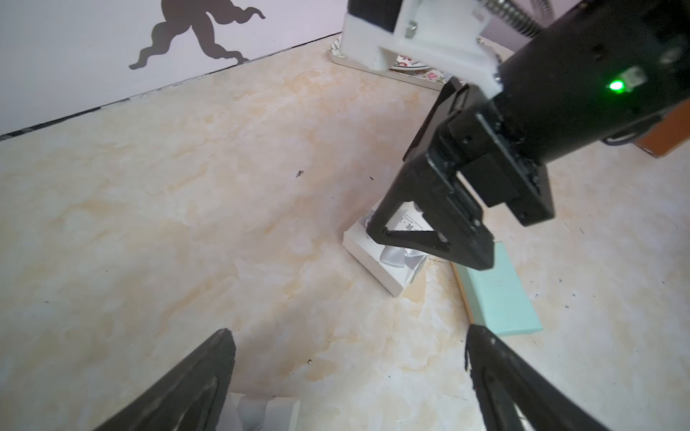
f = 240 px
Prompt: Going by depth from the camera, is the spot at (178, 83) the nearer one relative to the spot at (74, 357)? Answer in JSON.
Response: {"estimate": false}

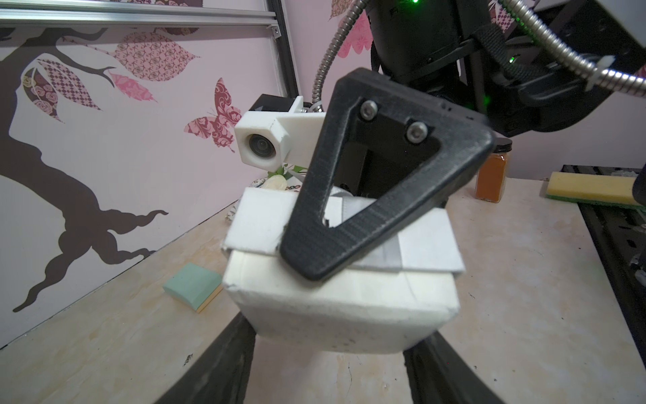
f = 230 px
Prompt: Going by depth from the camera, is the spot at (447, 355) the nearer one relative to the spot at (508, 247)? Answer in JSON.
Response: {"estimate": true}

